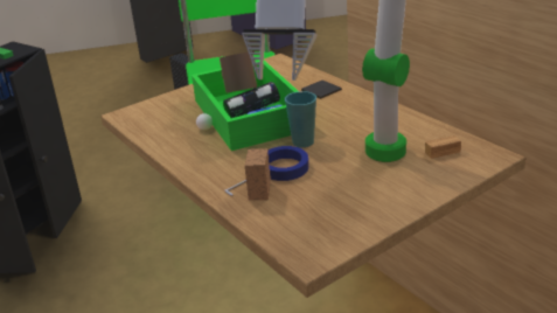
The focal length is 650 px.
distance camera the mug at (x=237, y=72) About 1.55 metres
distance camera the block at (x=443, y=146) About 1.37 metres
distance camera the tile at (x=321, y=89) About 1.69 metres
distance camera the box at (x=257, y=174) About 1.26 metres
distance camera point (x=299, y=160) About 1.40 metres
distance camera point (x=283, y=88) About 1.60 metres
